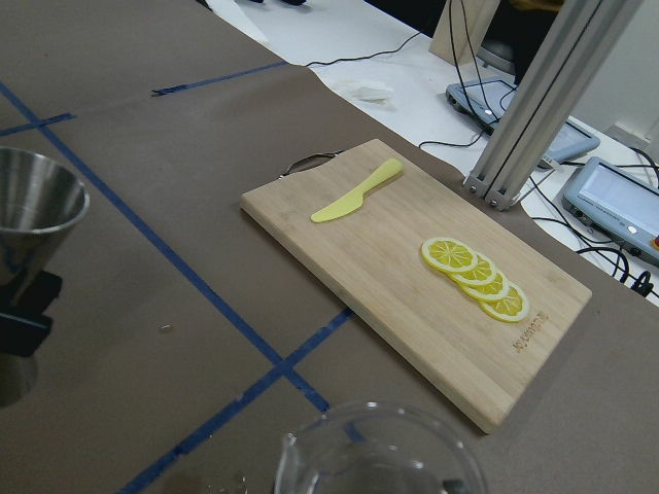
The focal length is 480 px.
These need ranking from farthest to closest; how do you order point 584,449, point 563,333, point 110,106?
1. point 110,106
2. point 563,333
3. point 584,449

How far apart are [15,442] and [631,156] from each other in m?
1.207

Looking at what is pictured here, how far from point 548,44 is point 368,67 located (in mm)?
645

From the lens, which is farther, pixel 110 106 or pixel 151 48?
pixel 151 48

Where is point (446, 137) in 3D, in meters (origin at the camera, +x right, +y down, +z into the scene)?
(0.231, -0.216, 0.952)

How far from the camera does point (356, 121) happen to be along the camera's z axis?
707mm

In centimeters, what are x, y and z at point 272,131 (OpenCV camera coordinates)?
(-7.8, -15.3, 63.8)

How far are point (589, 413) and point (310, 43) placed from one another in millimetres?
967

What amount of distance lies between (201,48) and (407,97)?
46.8cm

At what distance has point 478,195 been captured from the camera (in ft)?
2.055

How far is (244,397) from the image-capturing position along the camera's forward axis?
372 mm

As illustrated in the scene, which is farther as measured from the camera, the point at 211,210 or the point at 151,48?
the point at 151,48

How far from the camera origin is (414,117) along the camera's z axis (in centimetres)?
97.7

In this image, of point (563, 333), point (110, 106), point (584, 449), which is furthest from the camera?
point (110, 106)

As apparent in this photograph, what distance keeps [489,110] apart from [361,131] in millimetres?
447

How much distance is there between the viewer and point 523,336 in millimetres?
460

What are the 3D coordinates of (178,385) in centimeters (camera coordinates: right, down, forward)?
(-11.7, 10.8, 36.6)

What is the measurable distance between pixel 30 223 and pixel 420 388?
32.6 cm

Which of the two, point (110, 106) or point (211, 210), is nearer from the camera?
point (211, 210)

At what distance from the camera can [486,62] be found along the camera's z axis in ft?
4.667

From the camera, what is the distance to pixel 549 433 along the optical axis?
16.23 inches

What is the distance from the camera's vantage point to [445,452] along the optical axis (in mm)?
364

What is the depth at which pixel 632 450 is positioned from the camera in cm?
42.0
